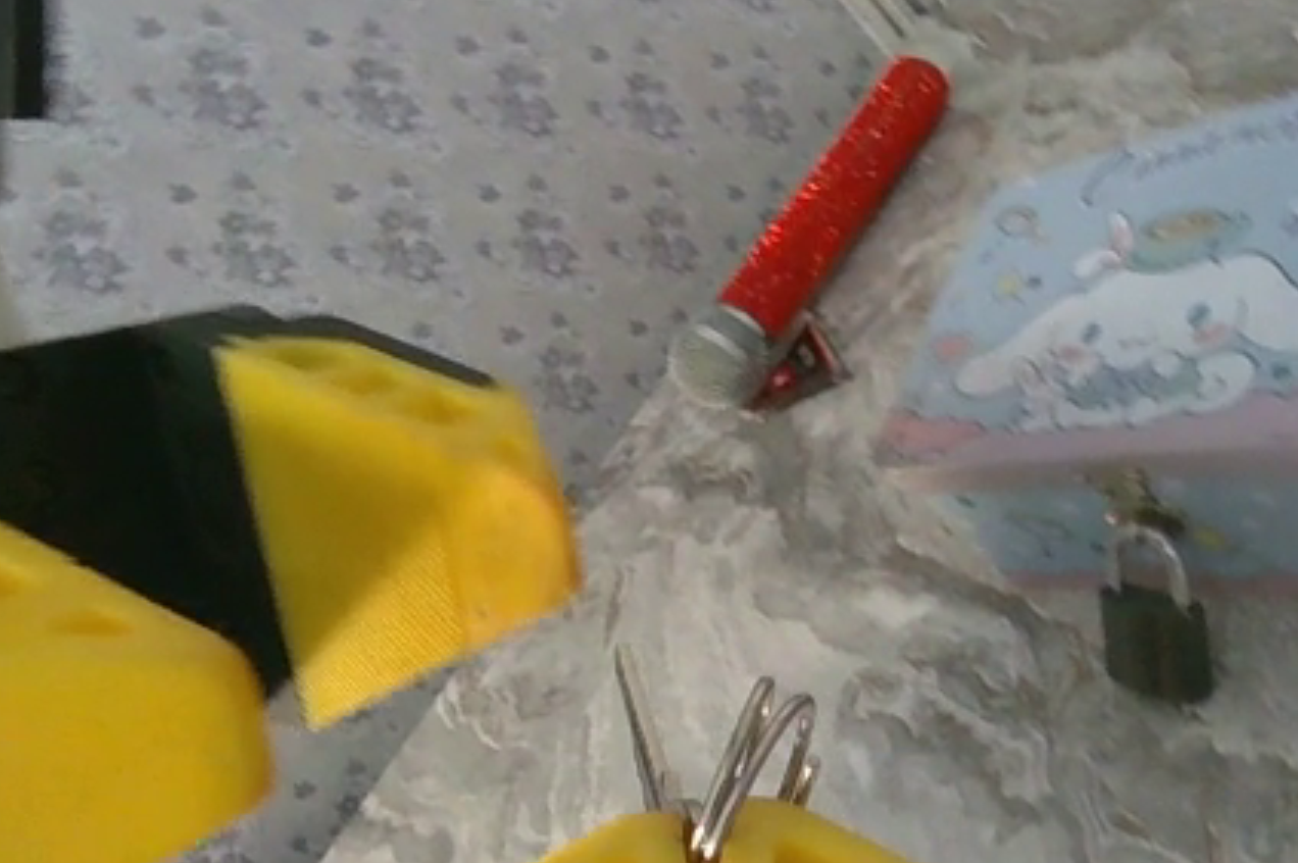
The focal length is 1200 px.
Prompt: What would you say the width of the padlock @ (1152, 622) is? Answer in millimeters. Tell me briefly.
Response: roughly 28 millimeters

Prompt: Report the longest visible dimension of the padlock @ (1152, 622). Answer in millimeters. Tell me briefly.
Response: My estimate is 49 millimeters.

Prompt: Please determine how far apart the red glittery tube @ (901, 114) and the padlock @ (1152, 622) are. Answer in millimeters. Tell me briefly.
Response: Looks like 396 millimeters.

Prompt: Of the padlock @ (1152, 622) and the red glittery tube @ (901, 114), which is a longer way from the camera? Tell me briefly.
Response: Probably the red glittery tube.

